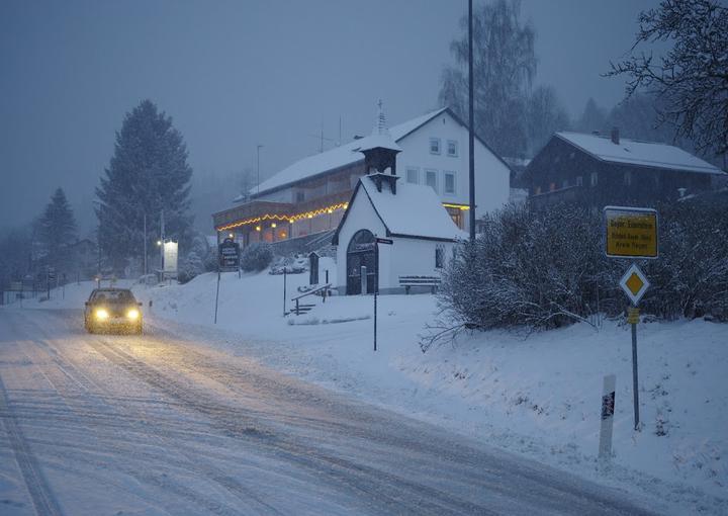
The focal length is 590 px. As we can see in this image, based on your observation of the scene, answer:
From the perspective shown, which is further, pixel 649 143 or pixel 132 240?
pixel 132 240

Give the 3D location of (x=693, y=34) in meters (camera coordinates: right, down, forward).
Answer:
(4.86, -3.29, 8.76)

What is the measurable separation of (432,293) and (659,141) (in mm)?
46348

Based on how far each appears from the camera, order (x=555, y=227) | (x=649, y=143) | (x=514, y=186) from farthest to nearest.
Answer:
1. (x=514, y=186)
2. (x=649, y=143)
3. (x=555, y=227)

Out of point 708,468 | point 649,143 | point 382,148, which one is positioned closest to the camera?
point 708,468

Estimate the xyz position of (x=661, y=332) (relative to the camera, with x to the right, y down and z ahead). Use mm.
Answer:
(5026, 1254, 10008)

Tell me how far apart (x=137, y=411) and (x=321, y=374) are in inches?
198

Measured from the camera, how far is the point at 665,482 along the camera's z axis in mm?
6453

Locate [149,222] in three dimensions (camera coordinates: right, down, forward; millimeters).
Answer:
(-24096, -4025, 66500)

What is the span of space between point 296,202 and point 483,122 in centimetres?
1944

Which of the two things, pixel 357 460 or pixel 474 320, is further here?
pixel 474 320

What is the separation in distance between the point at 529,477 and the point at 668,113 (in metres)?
6.01

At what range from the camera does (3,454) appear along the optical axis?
6.46 m

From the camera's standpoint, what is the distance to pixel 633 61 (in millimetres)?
9180

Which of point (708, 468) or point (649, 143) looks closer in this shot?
point (708, 468)

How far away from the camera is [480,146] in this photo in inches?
1972

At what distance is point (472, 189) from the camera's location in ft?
61.5

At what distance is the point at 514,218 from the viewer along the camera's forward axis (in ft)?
43.9

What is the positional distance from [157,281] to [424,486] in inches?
2153

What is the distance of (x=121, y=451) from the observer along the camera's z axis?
6684 millimetres

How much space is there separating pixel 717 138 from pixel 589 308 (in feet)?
13.0

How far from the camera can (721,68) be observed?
844 centimetres

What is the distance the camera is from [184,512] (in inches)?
195
